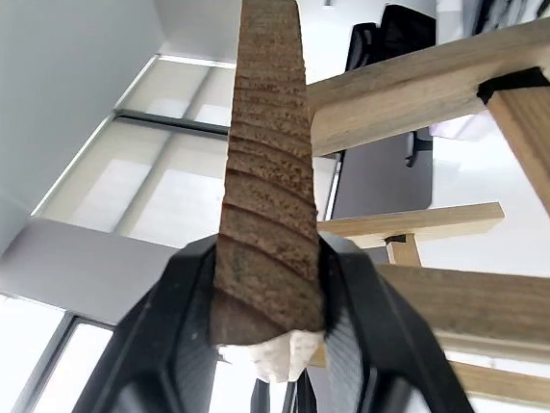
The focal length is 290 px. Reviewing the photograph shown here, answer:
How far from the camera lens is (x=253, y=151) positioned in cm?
9.6

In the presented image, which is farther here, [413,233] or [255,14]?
[413,233]

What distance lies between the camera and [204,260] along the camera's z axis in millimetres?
73

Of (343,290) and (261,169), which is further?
(261,169)

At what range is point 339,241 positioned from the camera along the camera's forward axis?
0.266ft

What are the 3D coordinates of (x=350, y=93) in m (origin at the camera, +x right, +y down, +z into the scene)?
(0.034, -0.050, 0.132)

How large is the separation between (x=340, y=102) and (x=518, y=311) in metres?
0.10

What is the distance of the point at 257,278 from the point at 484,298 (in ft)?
0.26

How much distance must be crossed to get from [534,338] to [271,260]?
90 millimetres

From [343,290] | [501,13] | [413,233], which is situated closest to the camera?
[343,290]

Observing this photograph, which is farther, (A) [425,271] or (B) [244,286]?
(A) [425,271]

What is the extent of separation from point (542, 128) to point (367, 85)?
0.08 metres

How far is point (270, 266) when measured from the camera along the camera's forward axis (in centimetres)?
7.5

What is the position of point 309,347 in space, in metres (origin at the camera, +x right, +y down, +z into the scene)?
(0.009, 0.037, 0.075)

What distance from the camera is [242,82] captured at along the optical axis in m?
0.12

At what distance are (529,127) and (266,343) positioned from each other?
144mm

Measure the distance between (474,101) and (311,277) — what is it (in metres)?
0.14

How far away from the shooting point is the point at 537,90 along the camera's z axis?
0.442ft

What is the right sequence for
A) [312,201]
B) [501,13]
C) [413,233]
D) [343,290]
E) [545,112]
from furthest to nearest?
[501,13] > [413,233] > [545,112] > [312,201] > [343,290]

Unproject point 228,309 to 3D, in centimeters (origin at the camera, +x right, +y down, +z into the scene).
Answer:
(-1.2, 2.6, 7.1)

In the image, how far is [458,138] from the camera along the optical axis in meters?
0.69

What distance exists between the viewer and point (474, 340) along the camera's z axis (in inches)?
3.60

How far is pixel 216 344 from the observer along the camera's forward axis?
0.07 metres
